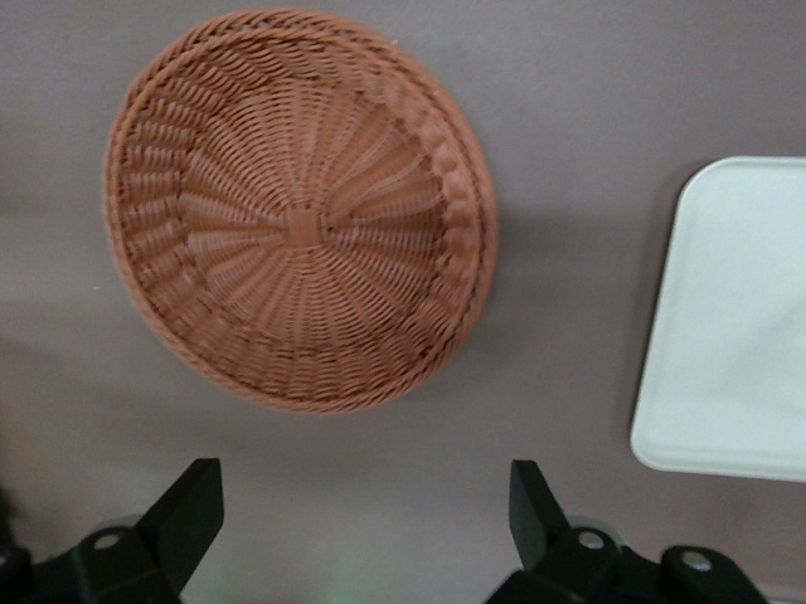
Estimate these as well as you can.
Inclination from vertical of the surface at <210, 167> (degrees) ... 81°
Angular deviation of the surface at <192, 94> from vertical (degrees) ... 27°
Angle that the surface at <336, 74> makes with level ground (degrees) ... 60°
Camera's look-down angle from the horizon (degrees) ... 69°
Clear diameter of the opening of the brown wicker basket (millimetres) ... 272mm
